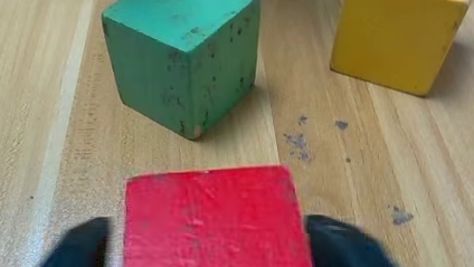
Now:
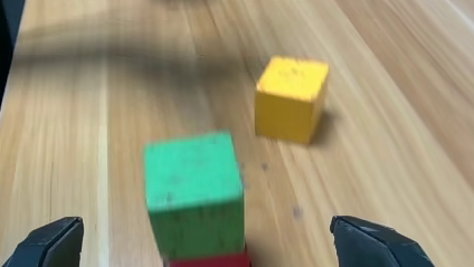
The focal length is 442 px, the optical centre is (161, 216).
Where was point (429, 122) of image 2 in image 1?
out of view
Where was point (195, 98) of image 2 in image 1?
hidden
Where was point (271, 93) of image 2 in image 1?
out of view
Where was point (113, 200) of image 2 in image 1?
[73, 153]
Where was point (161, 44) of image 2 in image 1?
out of view
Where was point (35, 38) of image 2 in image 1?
out of view
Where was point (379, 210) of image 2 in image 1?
out of view
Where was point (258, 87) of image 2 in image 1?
out of view
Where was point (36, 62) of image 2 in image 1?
out of view
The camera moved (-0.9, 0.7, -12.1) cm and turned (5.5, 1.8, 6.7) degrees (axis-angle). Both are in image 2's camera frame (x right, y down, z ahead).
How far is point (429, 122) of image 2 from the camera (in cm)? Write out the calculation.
Match in image 1: out of view, so can't triangulate
Depth ~ 29.4 cm
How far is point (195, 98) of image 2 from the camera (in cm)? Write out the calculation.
Match in image 1: hidden, so can't triangulate
Depth ~ 34.4 cm
